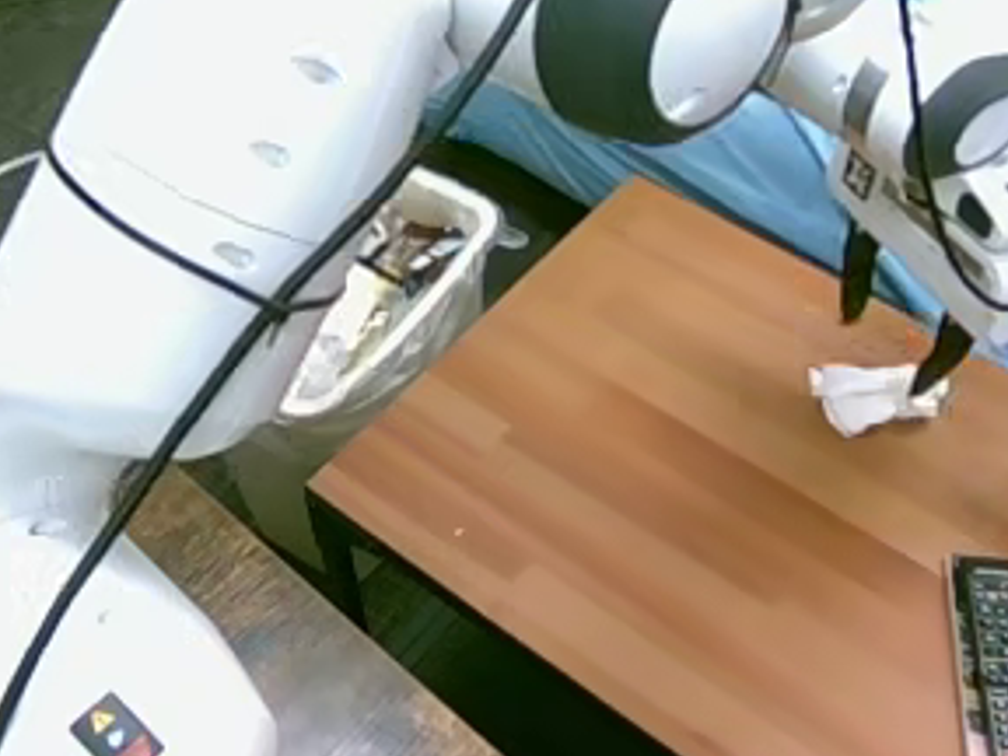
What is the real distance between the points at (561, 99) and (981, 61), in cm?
41.0
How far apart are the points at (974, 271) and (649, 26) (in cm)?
55.4
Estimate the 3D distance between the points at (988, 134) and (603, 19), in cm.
44.7
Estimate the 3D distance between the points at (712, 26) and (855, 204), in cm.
60.7
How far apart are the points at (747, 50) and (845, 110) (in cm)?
38.1
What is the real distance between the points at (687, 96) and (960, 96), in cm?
37.8
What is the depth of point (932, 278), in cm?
95.3
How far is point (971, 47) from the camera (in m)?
0.788
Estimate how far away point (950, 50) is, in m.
0.785
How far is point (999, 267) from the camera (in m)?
0.879
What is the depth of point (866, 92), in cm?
80.2
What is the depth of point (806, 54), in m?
0.828
